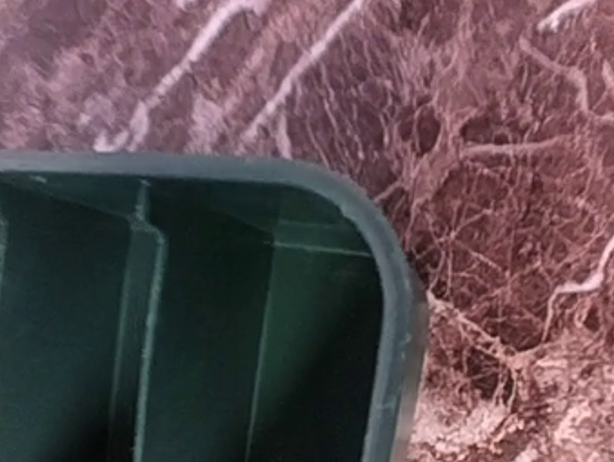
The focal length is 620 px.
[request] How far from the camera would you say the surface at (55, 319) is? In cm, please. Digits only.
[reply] 19.3
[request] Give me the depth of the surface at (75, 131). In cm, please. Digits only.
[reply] 25.1
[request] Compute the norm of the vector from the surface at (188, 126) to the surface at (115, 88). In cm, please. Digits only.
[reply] 4.2
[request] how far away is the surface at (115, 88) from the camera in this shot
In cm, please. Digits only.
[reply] 24.5
